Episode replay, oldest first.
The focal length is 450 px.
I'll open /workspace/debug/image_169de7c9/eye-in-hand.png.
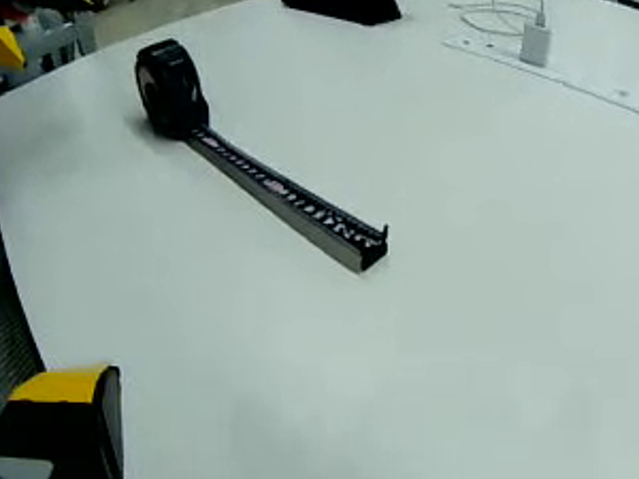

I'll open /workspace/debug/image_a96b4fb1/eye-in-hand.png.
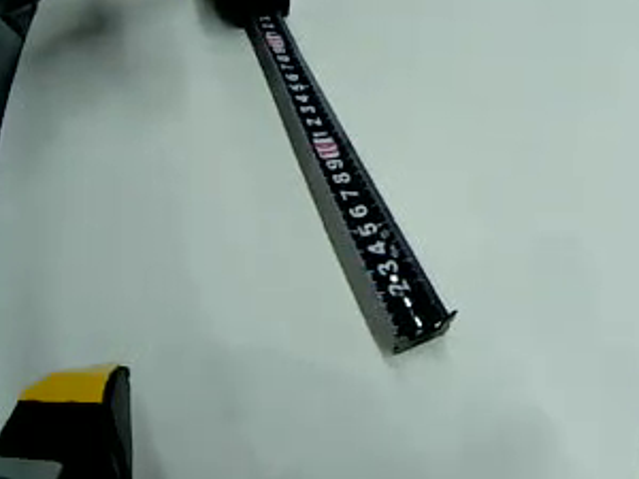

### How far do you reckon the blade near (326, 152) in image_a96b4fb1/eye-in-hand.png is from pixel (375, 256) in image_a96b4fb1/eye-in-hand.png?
Around 6.1cm, point to point.

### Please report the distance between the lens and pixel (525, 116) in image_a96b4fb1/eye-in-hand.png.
Looks like 23.1cm.

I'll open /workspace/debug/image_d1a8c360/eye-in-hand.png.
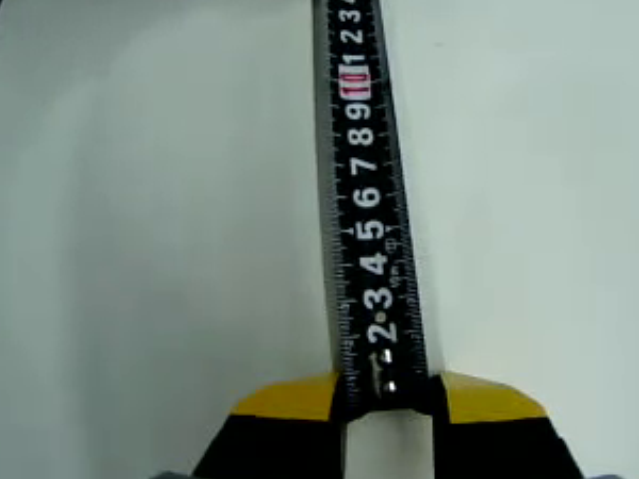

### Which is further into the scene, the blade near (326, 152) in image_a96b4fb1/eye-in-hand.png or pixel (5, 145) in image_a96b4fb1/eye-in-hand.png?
The more distant is pixel (5, 145) in image_a96b4fb1/eye-in-hand.png.

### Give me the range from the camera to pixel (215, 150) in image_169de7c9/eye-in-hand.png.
Around 38.9cm.

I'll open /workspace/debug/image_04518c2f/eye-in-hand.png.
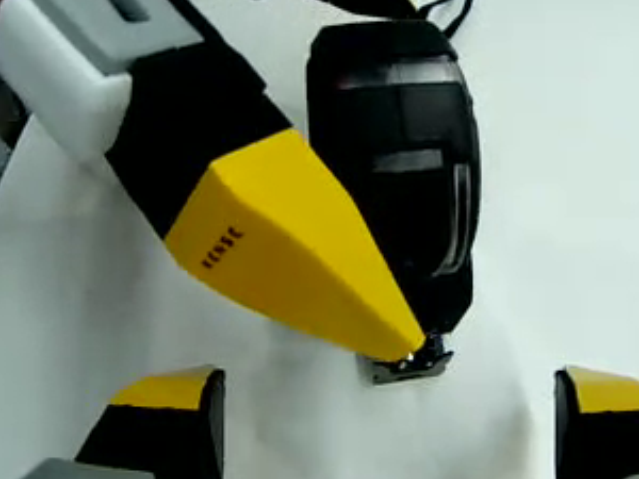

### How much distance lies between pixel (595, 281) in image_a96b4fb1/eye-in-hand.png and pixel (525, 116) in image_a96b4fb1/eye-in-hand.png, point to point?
That's roughly 10.6cm.

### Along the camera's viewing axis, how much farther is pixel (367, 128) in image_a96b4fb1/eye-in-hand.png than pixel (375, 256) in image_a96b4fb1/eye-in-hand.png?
5.3cm farther.

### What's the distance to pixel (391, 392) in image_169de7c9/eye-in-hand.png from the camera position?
The camera is 22.9cm from pixel (391, 392) in image_169de7c9/eye-in-hand.png.

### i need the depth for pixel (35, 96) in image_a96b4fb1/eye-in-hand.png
Around 27.7cm.

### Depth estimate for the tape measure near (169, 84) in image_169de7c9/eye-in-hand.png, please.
Close to 38.7cm.

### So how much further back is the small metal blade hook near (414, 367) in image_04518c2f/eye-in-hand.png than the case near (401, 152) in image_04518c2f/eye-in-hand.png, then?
3.8cm more distance.

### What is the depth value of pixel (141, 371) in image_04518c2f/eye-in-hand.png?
Its depth is about 15.7cm.

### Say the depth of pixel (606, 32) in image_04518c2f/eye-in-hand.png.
Somewhere near 24.3cm.

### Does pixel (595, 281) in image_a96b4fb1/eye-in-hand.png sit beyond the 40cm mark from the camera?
No

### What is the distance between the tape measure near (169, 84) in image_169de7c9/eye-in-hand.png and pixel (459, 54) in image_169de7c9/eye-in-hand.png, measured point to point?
Around 38.1cm.

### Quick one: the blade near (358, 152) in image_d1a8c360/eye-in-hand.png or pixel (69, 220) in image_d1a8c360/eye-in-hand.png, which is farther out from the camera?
Pixel (69, 220) in image_d1a8c360/eye-in-hand.png is the more distant one.

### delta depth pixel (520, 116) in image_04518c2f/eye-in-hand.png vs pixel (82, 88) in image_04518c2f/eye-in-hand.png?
Pixel (520, 116) in image_04518c2f/eye-in-hand.png is 14.9cm farther back.

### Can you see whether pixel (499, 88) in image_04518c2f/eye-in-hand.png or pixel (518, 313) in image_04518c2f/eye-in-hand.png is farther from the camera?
Pixel (499, 88) in image_04518c2f/eye-in-hand.png sits farther back.

